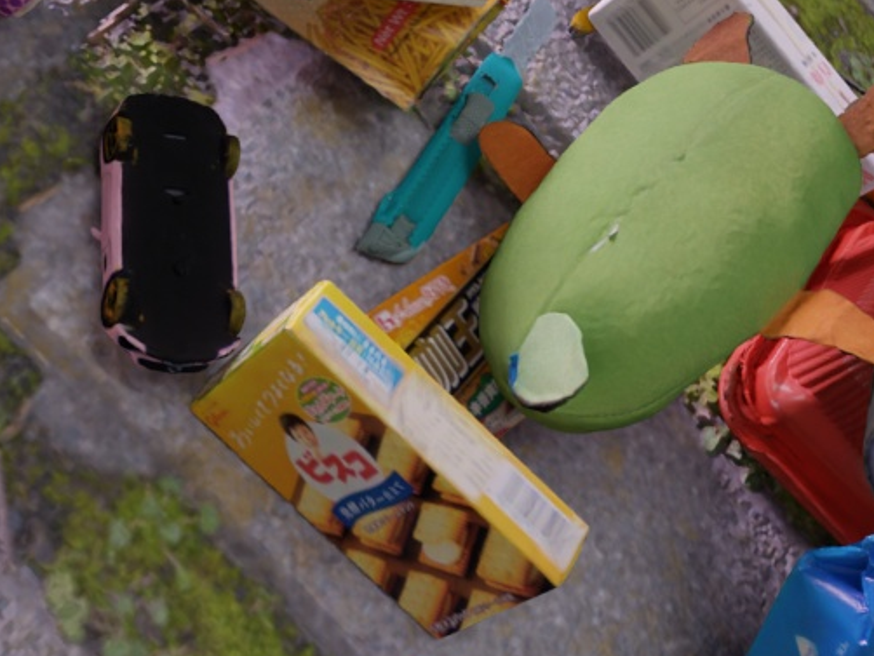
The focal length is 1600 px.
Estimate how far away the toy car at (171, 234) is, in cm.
63.4
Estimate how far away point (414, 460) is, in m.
0.593
